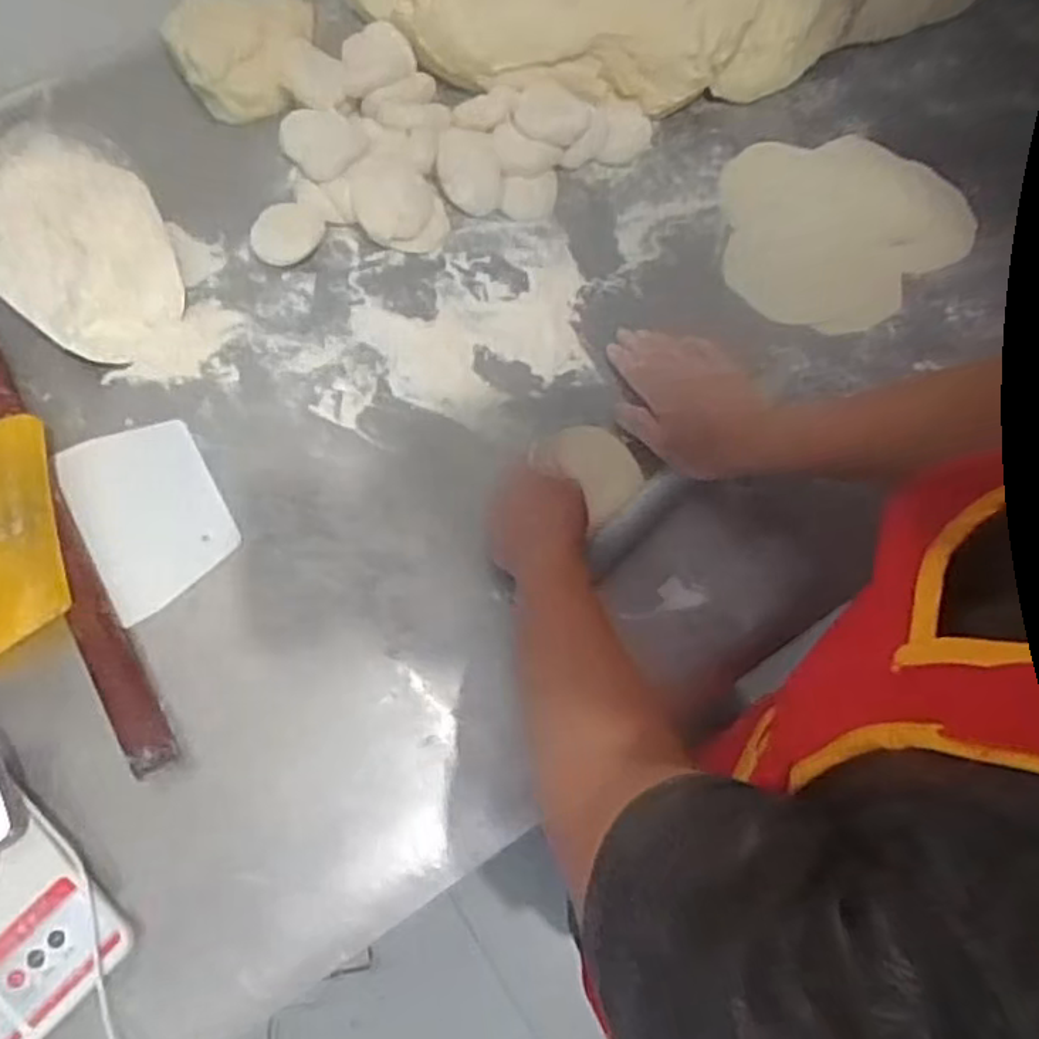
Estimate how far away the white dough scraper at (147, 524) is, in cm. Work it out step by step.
Edges: (86, 440), (164, 609)
True size: about 14.2 cm
Apparent size = sqrt((164 - 86)^2 + (609 - 440)^2) = 186 px
Focal length: about 850 px
Distance from the camera = focal length * true size / apparent size = 850 * 14.2 / 186 = 64.9 cm
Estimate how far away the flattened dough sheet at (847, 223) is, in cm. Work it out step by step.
Edges: (727, 234), (975, 234)
True size: about 22.5 cm
Apparent size = 975 - 727 = 248 px
Distance from the camera = focal length * true size / apparent size = 850 * 22.5 / 248 = 77.1 cm
